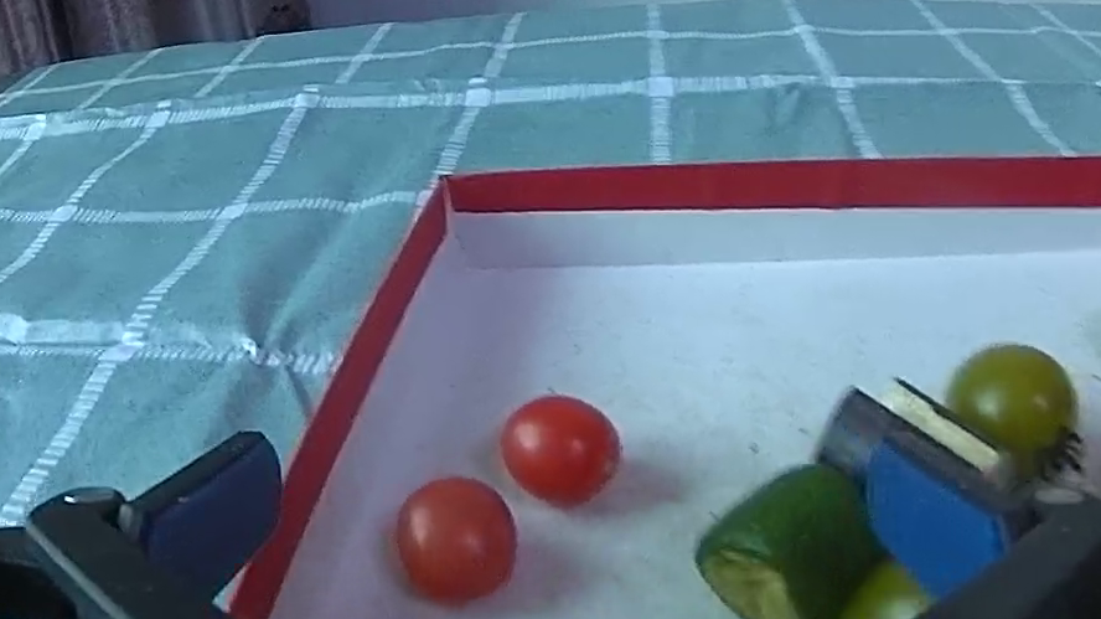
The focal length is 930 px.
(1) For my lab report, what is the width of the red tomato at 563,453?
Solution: I'd estimate 2.7 centimetres.
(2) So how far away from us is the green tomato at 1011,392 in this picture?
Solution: 19.0 centimetres or so.
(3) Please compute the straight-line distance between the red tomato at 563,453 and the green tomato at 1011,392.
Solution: Around 10.3 centimetres, point to point.
